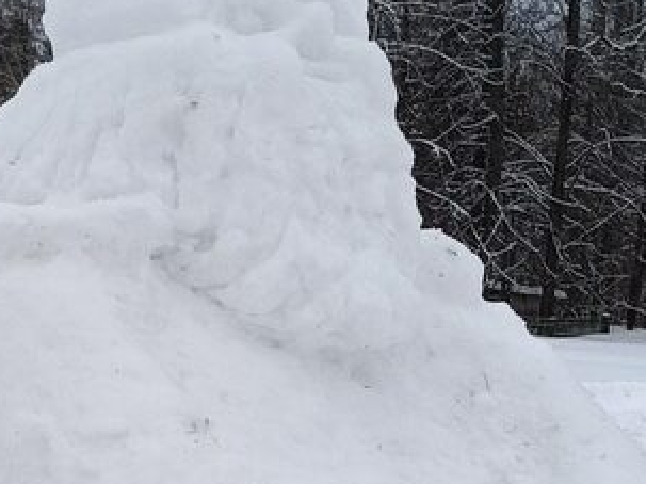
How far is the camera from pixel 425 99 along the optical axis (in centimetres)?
2042

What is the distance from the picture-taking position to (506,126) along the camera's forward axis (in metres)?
21.9

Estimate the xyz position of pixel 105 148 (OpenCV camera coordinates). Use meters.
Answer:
(-0.61, -0.27, 2.83)

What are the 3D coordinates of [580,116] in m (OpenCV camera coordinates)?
(6.06, -3.00, 26.55)

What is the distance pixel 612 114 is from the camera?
26995mm

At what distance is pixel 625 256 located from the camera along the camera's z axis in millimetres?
31611

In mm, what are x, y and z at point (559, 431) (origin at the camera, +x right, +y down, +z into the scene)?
(659, 548, 3059)

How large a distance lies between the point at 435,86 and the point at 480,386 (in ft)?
57.9

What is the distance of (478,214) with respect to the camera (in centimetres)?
2103

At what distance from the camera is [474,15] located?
68.6ft

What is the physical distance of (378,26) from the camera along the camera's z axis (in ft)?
61.7

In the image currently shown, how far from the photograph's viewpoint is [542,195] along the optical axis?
71.3ft

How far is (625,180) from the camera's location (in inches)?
1078

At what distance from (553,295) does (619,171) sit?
6.15 meters
